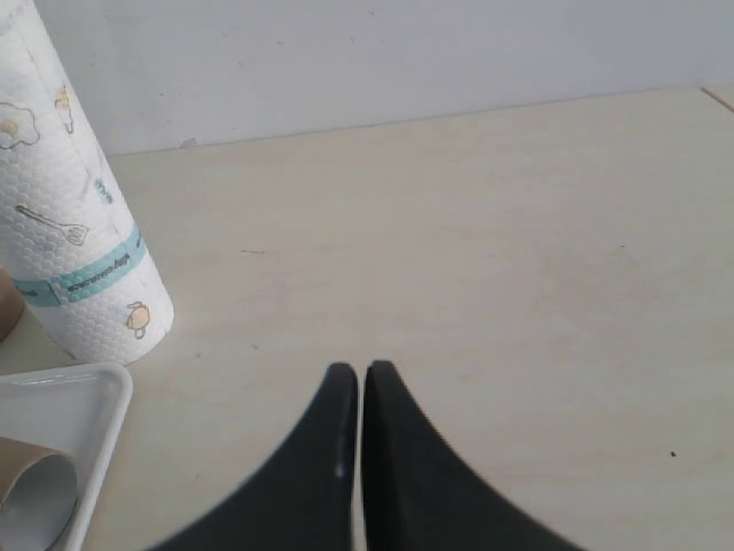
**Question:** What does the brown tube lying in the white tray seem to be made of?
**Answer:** It seems to be made of cardboard.

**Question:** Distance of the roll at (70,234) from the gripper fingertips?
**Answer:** 0.279 meters from the fingertips.

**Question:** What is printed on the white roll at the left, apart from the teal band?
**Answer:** Small drawings of food and kitchen utensils

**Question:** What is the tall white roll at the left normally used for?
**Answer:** It is normally used for wiping up spills and drying things.

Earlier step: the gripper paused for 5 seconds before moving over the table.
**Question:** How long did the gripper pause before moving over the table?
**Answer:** The gripper paused for 5 seconds.

